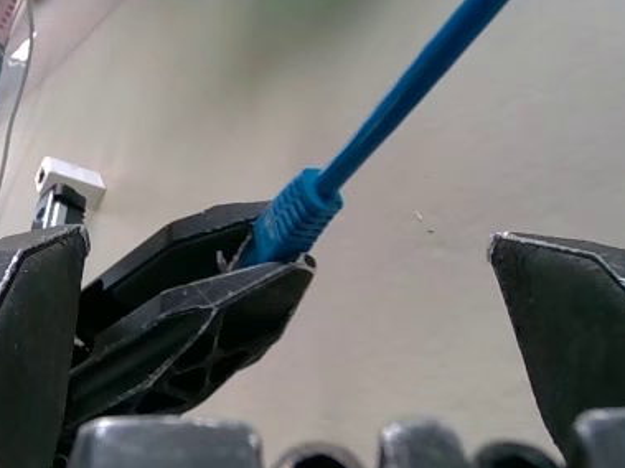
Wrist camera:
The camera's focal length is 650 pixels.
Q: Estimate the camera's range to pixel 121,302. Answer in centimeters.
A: About 15.4 cm from the camera.
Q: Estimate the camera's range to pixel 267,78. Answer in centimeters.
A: About 25.8 cm from the camera.
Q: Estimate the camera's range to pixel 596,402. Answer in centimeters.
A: About 8.1 cm from the camera.
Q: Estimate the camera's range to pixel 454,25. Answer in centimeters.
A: About 8.8 cm from the camera.
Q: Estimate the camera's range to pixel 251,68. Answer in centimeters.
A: About 27.0 cm from the camera.
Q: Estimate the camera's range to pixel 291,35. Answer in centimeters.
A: About 25.3 cm from the camera.
